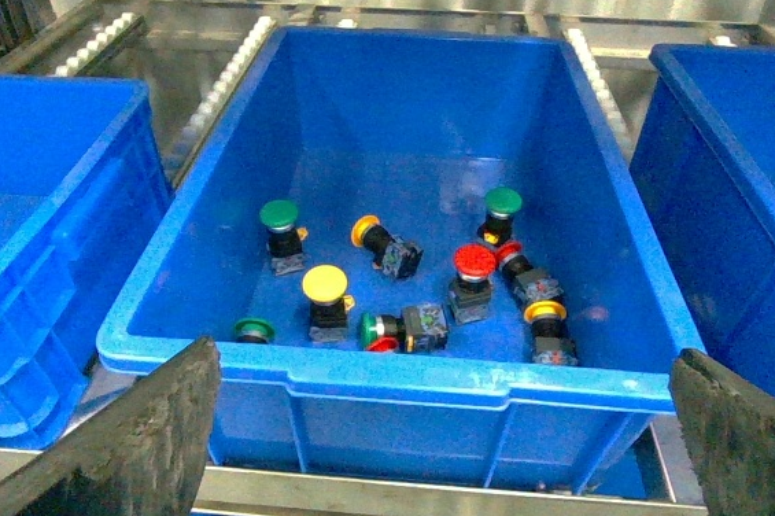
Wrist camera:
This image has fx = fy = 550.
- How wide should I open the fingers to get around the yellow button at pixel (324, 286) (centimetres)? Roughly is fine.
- 4 centimetres
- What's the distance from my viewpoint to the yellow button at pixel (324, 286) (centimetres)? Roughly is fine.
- 48 centimetres
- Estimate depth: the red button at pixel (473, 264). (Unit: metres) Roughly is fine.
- 0.51 metres
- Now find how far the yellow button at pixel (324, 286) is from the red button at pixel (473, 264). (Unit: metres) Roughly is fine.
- 0.14 metres
